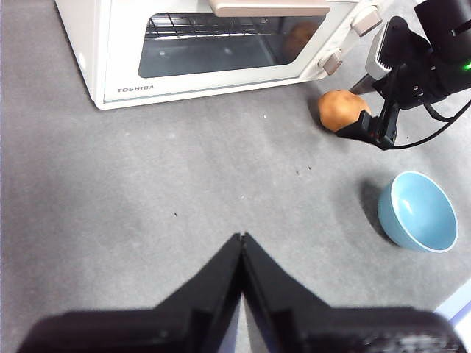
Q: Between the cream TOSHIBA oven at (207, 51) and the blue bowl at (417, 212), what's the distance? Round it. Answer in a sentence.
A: I'd say 40 cm.
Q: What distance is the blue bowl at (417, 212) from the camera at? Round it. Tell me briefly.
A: Maybe 52 cm.
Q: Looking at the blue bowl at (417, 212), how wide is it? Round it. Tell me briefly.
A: 12 cm, roughly.
